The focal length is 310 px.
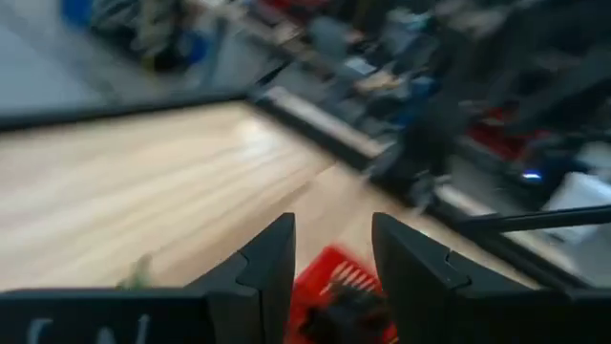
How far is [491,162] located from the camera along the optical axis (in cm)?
369.6

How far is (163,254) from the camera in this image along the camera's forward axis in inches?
11.19

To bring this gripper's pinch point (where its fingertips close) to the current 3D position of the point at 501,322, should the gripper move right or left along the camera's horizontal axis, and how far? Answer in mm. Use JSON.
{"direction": "right", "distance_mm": 19}

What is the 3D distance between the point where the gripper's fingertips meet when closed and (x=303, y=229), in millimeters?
281

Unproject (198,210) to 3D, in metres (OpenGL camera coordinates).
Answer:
(-0.123, -0.040, -0.345)

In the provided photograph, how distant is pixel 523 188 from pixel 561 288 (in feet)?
11.881

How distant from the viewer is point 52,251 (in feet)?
0.812

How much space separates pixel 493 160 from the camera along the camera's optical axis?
12.085 feet

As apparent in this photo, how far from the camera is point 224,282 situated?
2.37 inches

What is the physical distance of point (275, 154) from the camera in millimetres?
521

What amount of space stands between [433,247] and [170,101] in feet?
1.691

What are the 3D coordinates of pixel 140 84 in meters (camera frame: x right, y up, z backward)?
(-1.375, 0.744, -2.521)

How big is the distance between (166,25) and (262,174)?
2.888 m

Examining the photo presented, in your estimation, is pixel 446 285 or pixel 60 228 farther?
pixel 60 228

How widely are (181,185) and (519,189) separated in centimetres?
404.7

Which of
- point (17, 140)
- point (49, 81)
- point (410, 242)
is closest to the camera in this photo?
point (410, 242)

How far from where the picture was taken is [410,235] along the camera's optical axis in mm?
85

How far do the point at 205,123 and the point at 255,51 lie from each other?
442.0 centimetres

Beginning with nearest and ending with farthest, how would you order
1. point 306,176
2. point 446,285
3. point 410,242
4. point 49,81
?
point 446,285 < point 410,242 < point 306,176 < point 49,81

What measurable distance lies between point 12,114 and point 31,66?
248.8 cm

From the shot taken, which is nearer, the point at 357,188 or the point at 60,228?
the point at 60,228

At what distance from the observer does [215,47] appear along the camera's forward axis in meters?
2.812

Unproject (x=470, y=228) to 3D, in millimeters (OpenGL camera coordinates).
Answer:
(272, -90, -515)

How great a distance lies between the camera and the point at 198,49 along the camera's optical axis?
10.605 feet

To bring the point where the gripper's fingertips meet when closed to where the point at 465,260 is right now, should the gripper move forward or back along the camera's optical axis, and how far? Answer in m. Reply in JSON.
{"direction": "back", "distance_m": 0.040}

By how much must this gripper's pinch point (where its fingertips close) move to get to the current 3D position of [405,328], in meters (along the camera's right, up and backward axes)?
(0.015, -0.021, 0.029)
